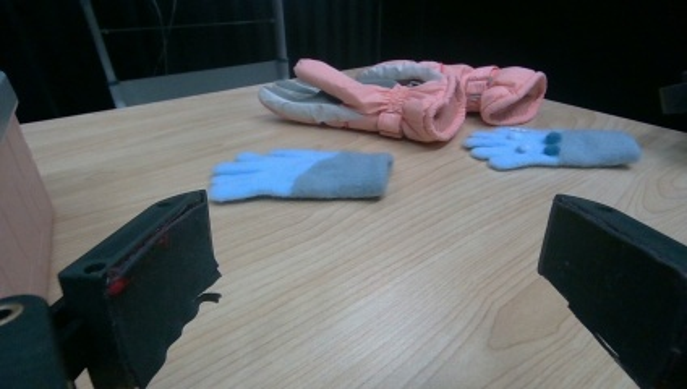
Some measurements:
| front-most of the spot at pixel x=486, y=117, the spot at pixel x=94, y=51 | The spot at pixel x=486, y=117. |
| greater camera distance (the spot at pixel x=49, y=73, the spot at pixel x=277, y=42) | The spot at pixel x=277, y=42. |
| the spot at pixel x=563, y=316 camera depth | 0.16 metres. |
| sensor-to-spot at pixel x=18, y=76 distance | 1.28 metres. |
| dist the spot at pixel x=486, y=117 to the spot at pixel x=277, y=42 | 1.54 metres. |
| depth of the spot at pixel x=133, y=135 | 0.36 metres. |
